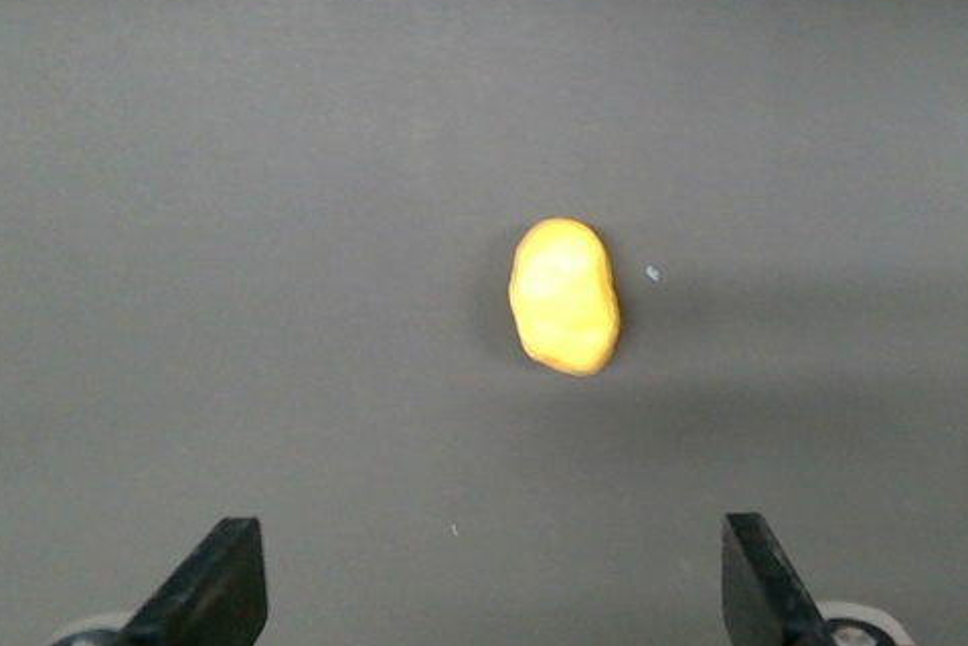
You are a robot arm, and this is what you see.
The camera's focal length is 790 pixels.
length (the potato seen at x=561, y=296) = 9.5 cm
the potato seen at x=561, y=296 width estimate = 6.2 cm
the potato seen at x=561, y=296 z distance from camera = 45.5 cm
